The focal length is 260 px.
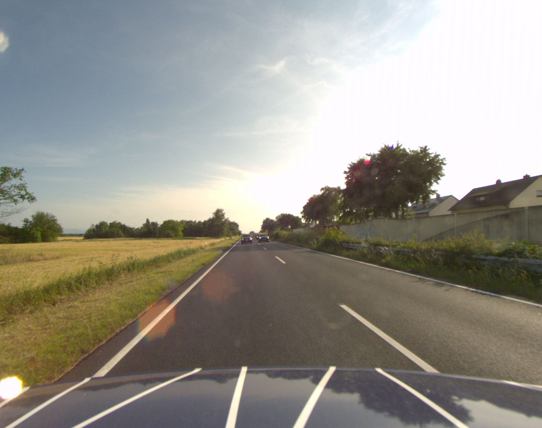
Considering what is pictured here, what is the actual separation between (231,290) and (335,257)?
33.8ft

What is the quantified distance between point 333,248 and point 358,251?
13.4 feet

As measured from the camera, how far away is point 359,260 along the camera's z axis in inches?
589

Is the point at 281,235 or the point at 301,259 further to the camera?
the point at 281,235

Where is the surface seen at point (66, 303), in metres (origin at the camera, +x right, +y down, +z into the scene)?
(-7.40, 3.21, 8.45)

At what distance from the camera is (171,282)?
860 centimetres

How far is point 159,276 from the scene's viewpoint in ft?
37.2

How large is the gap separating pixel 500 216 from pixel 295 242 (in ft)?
65.0

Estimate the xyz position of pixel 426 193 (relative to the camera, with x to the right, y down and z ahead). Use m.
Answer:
(22.54, -2.70, 41.43)

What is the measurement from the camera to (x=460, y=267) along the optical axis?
8986 mm

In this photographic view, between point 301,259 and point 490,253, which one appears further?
point 301,259

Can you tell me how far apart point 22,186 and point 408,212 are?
172ft

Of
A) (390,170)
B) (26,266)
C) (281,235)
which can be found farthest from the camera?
(281,235)

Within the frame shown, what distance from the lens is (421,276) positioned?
968cm

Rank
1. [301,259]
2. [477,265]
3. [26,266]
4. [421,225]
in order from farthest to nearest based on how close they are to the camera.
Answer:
[421,225], [26,266], [301,259], [477,265]

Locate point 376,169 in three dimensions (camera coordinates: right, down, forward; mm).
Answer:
(16609, -6868, 44834)

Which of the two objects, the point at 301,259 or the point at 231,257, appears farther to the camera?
the point at 231,257

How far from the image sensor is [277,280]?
9.14 meters

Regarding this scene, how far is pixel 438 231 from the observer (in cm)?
2833

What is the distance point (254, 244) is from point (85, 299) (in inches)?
1103

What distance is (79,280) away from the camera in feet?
31.9

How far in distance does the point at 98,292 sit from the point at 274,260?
9120 mm

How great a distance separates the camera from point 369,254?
15.3 meters
